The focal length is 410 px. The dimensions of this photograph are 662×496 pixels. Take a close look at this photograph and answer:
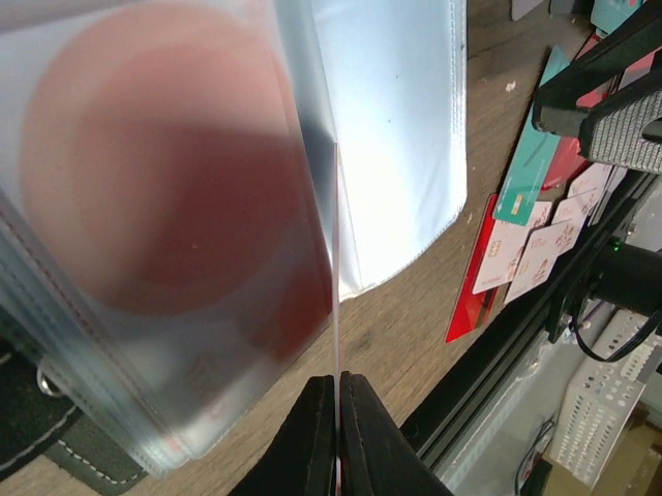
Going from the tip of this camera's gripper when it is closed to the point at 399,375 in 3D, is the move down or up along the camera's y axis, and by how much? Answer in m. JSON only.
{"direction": "down", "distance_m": 0.027}

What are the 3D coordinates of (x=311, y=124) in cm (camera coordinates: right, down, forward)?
(-0.5, -2.9, 9.2)

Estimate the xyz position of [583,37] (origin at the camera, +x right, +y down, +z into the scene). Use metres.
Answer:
(0.131, -0.112, 0.210)

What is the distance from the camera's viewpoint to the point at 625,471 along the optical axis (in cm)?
283.2

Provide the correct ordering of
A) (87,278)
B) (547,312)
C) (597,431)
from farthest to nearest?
(597,431), (547,312), (87,278)

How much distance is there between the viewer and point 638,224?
549mm

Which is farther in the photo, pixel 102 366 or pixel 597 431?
pixel 597 431

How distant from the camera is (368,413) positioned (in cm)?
7.1

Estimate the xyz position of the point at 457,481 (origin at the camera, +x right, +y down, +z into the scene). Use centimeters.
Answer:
(10.5, 19.6, 34.4)

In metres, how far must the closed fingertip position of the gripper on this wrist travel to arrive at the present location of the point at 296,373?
0.048

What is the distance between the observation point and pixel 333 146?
0.322ft

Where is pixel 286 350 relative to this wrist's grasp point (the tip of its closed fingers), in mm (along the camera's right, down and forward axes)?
(-14, -8, 14)

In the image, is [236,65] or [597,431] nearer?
[236,65]

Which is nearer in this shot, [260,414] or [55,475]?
[55,475]

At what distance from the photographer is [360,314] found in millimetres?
155

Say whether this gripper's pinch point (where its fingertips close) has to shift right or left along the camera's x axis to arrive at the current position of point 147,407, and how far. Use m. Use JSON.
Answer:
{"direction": "left", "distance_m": 0.038}

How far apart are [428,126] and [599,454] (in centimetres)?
78.2

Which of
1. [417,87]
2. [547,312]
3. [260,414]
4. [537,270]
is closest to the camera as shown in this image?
[417,87]

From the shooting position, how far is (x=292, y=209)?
94 millimetres

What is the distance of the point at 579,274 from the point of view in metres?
0.368

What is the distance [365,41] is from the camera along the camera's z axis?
9.4 centimetres

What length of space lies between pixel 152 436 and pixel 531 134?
0.207m

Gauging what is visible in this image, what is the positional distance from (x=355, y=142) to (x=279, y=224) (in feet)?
0.098

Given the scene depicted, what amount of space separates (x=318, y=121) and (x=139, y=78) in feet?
0.135

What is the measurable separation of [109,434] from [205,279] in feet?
0.116

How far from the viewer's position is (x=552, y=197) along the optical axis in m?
0.272

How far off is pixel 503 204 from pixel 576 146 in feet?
0.330
